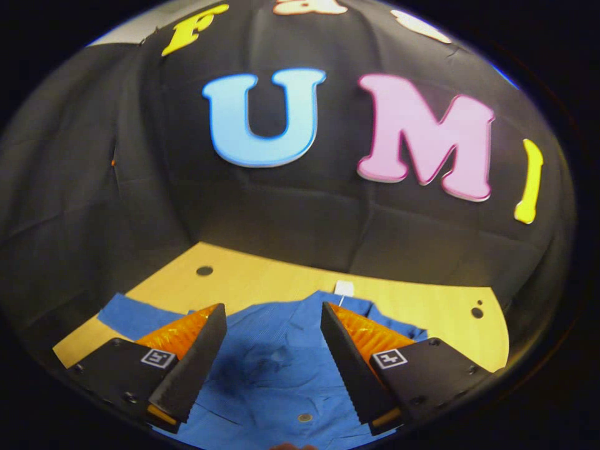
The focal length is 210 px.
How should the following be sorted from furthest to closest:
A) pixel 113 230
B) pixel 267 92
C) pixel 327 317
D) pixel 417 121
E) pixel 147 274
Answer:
pixel 147 274, pixel 113 230, pixel 267 92, pixel 417 121, pixel 327 317

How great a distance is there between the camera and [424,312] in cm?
39.8

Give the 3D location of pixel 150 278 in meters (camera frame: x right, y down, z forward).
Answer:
(-0.447, 0.185, 0.460)

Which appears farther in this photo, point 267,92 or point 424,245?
point 424,245

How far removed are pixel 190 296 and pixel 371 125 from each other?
640mm

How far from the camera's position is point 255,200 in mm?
539

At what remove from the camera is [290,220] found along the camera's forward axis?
21.35 inches

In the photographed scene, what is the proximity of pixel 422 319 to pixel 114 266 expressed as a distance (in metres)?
1.015

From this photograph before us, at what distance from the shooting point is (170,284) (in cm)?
45.4

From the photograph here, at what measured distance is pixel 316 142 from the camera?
0.429 m

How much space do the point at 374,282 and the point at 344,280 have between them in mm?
91

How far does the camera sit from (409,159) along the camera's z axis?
0.388 metres

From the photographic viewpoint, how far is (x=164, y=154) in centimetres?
49.3

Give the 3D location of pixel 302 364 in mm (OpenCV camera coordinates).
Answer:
(14, 255, 251)

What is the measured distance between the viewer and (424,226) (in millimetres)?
447

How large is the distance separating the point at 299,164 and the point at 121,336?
24.43 inches

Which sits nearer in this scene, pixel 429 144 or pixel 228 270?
pixel 429 144

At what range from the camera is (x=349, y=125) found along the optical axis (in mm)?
393

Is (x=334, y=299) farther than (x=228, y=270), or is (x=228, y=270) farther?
(x=228, y=270)

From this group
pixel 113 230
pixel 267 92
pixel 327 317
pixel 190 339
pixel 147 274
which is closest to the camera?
pixel 190 339

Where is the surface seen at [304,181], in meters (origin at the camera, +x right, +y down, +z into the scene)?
(0.013, -0.121, 0.483)

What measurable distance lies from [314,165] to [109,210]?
25.77 inches

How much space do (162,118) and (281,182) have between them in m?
0.428
